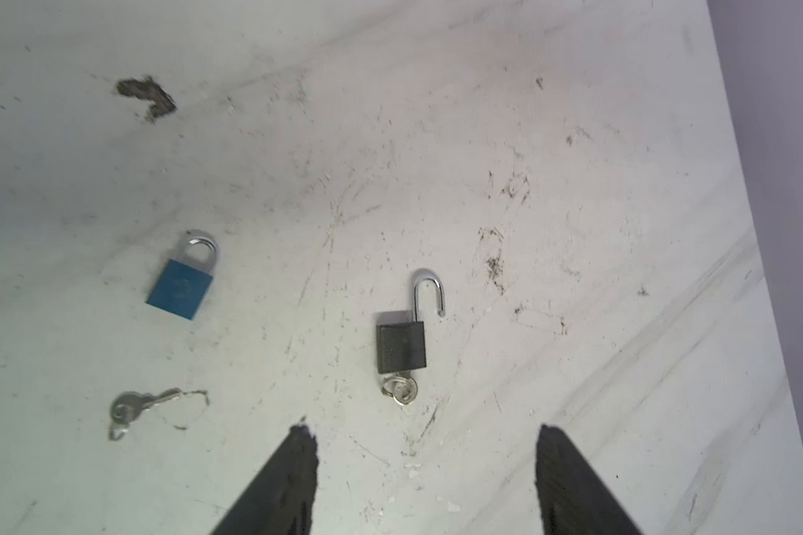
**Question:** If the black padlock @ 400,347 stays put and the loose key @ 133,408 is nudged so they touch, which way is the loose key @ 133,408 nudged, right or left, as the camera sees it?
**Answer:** right

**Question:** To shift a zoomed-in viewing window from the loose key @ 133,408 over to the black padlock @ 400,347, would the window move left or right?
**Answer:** right

